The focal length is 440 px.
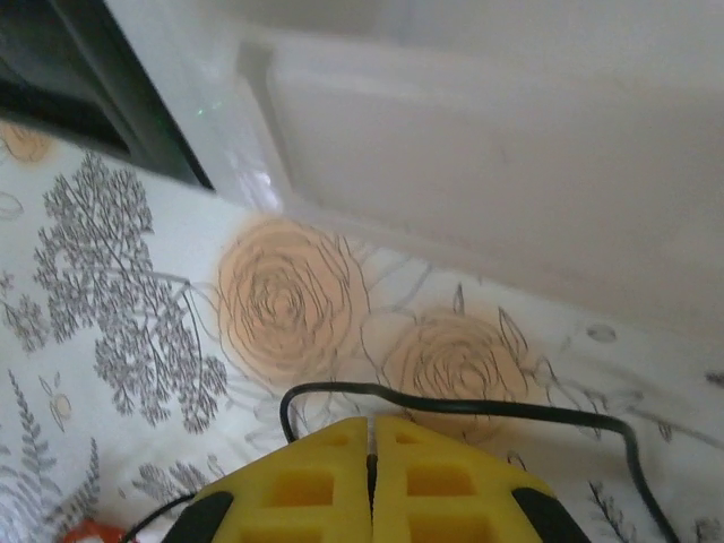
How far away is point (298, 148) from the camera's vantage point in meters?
0.051

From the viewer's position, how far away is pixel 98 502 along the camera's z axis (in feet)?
0.441

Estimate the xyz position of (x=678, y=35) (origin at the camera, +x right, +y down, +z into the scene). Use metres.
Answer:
(0.048, -0.037, 0.068)

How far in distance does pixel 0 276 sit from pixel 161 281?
73 mm

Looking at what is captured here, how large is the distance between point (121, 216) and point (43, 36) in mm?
65

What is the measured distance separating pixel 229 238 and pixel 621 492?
0.097m

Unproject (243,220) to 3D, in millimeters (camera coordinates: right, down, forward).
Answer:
(-29, -12, 105)

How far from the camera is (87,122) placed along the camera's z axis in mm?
75

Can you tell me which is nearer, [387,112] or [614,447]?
[387,112]

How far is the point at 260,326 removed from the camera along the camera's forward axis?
0.347 ft

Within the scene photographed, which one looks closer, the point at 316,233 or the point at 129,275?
the point at 316,233

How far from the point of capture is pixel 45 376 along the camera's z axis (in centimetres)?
14.0

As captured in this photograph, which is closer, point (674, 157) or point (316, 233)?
point (674, 157)

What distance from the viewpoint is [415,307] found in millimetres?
90

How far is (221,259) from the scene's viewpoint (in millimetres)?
109

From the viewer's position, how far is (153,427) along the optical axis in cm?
12.3

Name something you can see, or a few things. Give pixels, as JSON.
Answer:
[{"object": "black wire", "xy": [451, 405]}]
